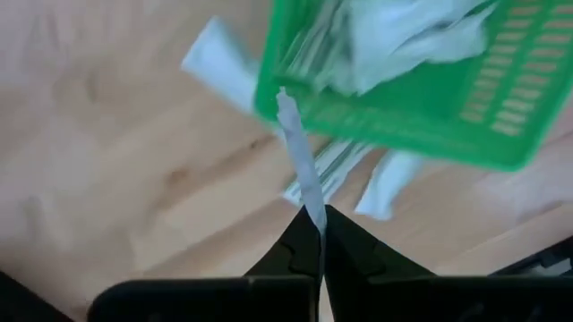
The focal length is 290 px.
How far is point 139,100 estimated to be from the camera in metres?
0.171

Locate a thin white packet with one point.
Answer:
(300,161)

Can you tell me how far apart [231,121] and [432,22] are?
4.96 inches

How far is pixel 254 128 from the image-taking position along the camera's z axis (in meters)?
0.186

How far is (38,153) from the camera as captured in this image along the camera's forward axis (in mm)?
179

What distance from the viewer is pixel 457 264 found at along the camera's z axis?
0.258 metres

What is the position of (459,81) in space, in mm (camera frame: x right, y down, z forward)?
(110, -53, 185)

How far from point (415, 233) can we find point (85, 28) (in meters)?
0.263

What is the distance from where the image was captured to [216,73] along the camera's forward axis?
6.67 inches

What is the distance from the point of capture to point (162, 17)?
15.5 centimetres

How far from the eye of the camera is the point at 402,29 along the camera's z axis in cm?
14.9

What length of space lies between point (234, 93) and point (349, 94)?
6.9cm

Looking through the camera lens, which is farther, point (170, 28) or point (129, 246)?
point (129, 246)

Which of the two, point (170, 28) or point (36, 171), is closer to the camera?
point (170, 28)

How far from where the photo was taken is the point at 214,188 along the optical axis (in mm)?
201

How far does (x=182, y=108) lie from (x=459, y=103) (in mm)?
177

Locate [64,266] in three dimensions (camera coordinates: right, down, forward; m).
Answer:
(-0.170, 0.078, 0.217)

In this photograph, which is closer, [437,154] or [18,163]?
[437,154]
